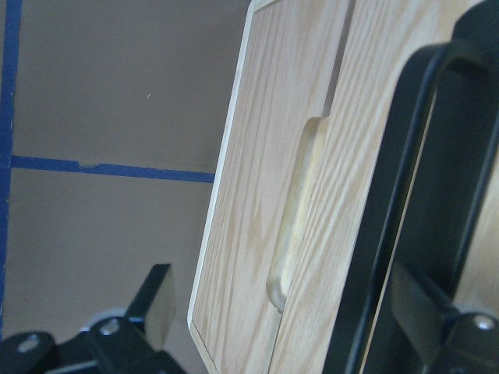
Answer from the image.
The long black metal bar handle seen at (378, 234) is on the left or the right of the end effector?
right
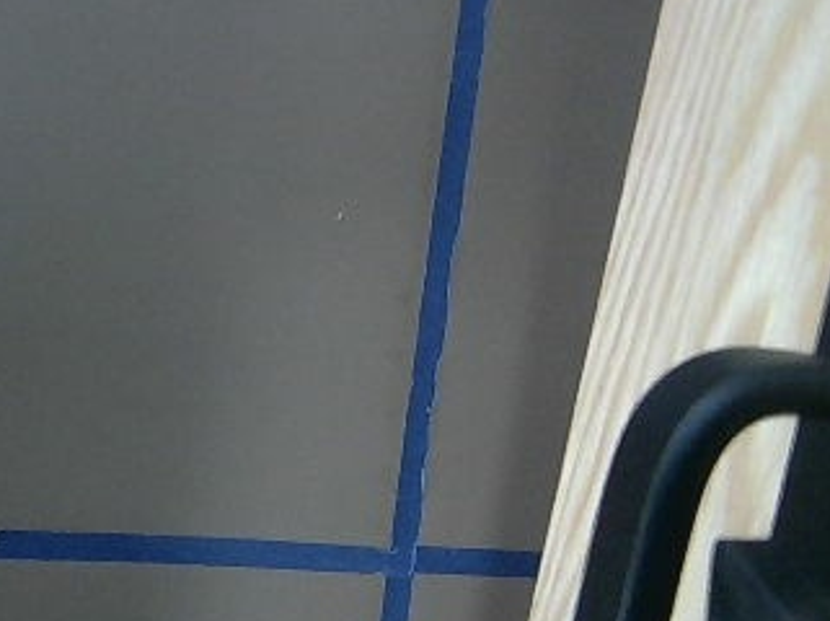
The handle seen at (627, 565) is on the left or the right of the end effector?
right
